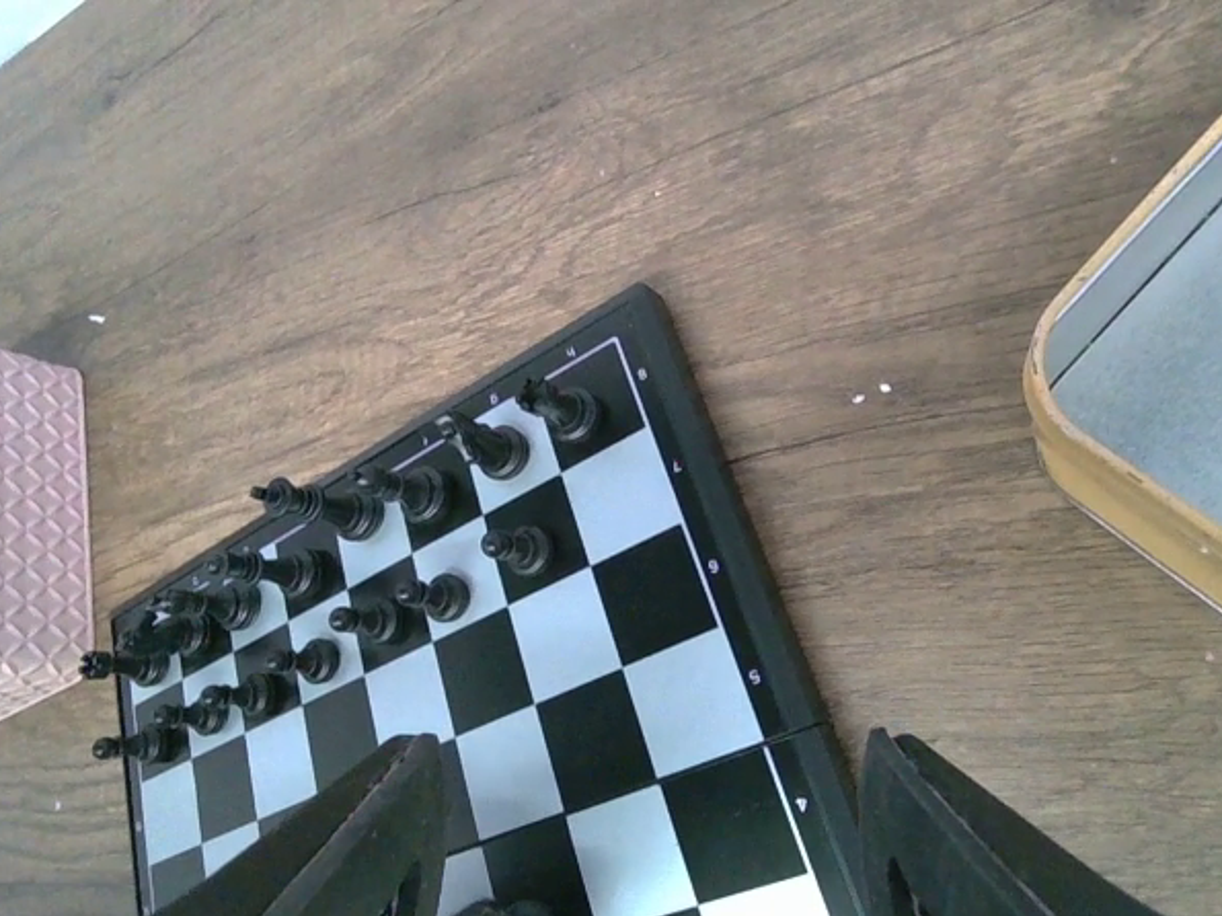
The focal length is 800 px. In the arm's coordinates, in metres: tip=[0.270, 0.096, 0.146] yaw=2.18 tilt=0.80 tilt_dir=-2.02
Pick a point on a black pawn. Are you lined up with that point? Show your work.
Black pawn: at (522, 549)
Where the gripper would land if lowered straight down: (883, 730)
Error right in the picture ~ -0.100 m
Error up in the picture ~ 0.052 m
Picture right, in the arm's axes = (cos(yaw), sin(yaw)) = (cos(2.18), sin(2.18)) = (-0.572, 0.820)
Picture up, in the arm's axes = (-sin(yaw), cos(yaw)) = (-0.820, -0.572)
Move = error right * picture right + error up * picture up = -0.100 * (-0.572, 0.820) + 0.052 * (-0.820, -0.572) = (0.015, -0.112) m
Target = tip + move = (0.270, 0.096) + (0.015, -0.112) = (0.285, -0.016) m
Length of the move = sqrt(0.015**2 + (-0.112)**2) = 0.113 m
Lined up (within 0.02 m)? 0.113 >= 0.02, so no
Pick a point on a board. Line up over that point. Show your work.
Board: at (617, 699)
Where the gripper would land if lowered straight down: (883, 730)
Error right in the picture ~ -0.072 m
Error up in the picture ~ 0.007 m
Picture right, in the arm's axes = (cos(yaw), sin(yaw)) = (cos(2.18), sin(2.18)) = (-0.572, 0.820)
Picture up, in the arm's axes = (-sin(yaw), cos(yaw)) = (-0.820, -0.572)
Move = error right * picture right + error up * picture up = -0.072 * (-0.572, 0.820) + 0.007 * (-0.820, -0.572) = (0.035, -0.063) m
Target = tip + move = (0.270, 0.096) + (0.035, -0.063) = (0.305, 0.033) m
Length of the move = sqrt(0.035**2 + (-0.063)**2) = 0.072 m
Lined up already (within 0.02 m)? 0.072 >= 0.02, so no
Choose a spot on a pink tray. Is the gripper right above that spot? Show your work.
Pink tray: at (37, 528)
Where the gripper would land if lowered straight down: (883, 730)
Error right in the picture ~ -0.383 m
Error up in the picture ~ 0.082 m
Picture right, in the arm's axes = (cos(yaw), sin(yaw)) = (cos(2.18), sin(2.18)) = (-0.572, 0.820)
Picture up, in the arm's axes = (-sin(yaw), cos(yaw)) = (-0.820, -0.572)
Move = error right * picture right + error up * picture up = -0.383 * (-0.572, 0.820) + 0.082 * (-0.820, -0.572) = (0.152, -0.361) m
Target = tip + move = (0.270, 0.096) + (0.152, -0.361) = (0.422, -0.265) m
Length of the move = sqrt(0.152**2 + (-0.361)**2) = 0.392 m
Lined up (within 0.02 m)? 0.392 >= 0.02, so no
